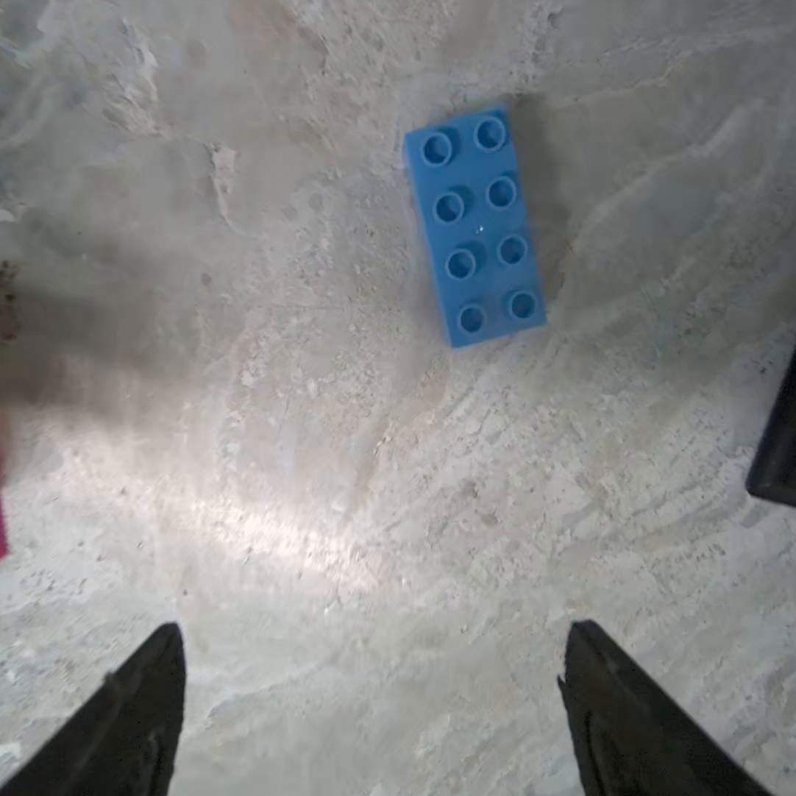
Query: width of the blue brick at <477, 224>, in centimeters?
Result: 3.1cm
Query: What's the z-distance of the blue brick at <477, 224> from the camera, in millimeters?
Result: 150mm
